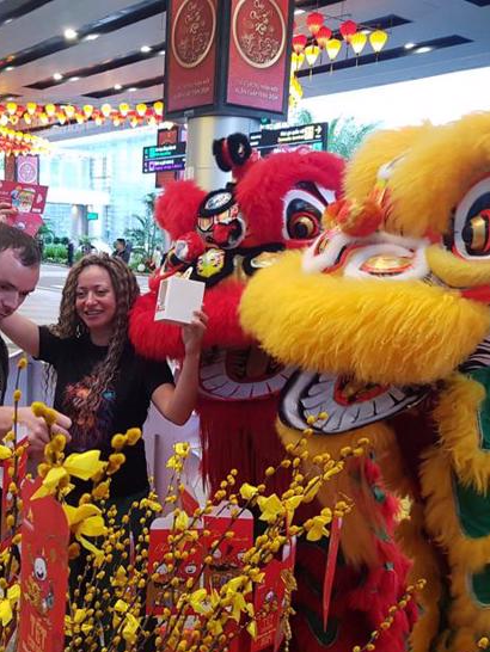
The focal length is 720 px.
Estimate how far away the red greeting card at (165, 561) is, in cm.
86.9
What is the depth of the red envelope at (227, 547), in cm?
115.3
